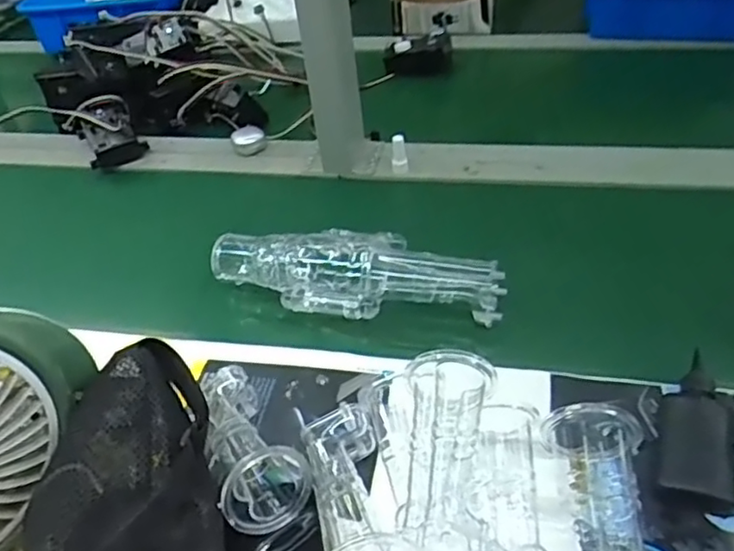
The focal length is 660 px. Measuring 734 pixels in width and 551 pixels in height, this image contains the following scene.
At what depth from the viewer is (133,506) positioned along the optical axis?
0.437m

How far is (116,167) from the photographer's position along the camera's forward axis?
947mm

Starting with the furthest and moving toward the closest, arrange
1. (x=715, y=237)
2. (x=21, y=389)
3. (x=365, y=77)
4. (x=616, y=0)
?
(x=365, y=77) → (x=616, y=0) → (x=715, y=237) → (x=21, y=389)

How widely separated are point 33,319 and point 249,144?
0.506 meters

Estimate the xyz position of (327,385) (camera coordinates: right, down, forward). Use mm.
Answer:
(-36, 101, 605)

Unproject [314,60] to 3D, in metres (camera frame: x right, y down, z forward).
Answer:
(-0.062, -0.253, 0.775)

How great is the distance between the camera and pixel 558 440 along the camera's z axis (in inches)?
19.73

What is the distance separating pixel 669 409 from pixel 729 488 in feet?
0.245

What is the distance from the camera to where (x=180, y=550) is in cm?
44.6

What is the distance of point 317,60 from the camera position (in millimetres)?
772

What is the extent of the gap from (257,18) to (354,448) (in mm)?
893

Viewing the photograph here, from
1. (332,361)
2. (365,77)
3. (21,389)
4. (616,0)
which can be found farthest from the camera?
(365,77)

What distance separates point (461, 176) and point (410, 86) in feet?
1.127

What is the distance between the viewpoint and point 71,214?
101.8cm

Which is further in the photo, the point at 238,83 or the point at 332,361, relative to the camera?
the point at 238,83

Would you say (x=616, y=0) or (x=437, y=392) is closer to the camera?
(x=437, y=392)

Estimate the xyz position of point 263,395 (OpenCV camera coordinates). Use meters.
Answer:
(-0.094, 0.110, 0.601)

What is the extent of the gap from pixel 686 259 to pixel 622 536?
0.440 m

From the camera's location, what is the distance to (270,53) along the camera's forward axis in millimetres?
1132

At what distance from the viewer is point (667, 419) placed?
1.727ft

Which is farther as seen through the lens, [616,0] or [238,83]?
[616,0]

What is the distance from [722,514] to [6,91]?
152.5 centimetres

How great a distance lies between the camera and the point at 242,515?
1.559 ft
